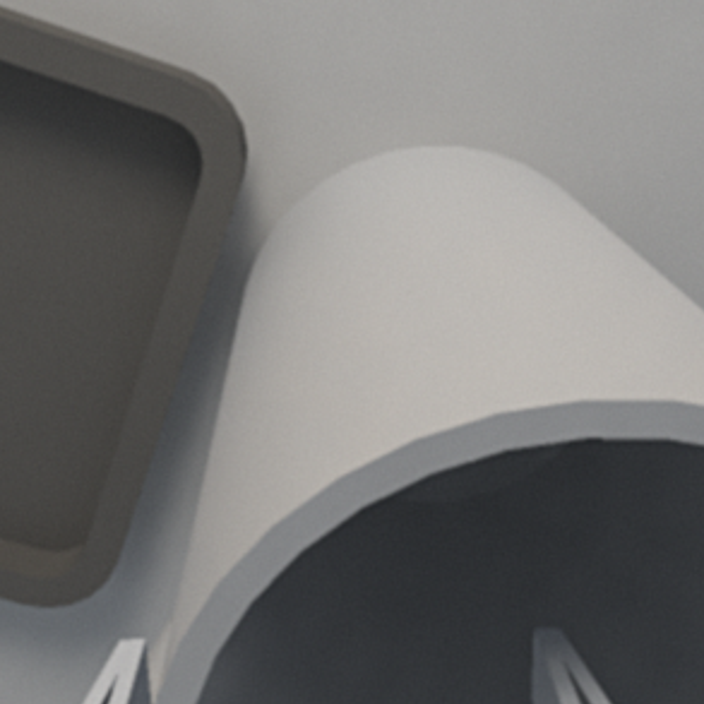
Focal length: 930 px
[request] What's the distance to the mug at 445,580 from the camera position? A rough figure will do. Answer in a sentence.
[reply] In camera coordinates, the mug at 445,580 has a depth of 16 centimetres.
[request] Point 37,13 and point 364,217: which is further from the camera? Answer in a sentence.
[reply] From the camera's viewpoint, the farther of point 37,13 and point 364,217 is point 37,13.
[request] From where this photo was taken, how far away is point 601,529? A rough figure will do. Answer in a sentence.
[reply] The estimated depth of point 601,529 from the camera is 16 centimetres.
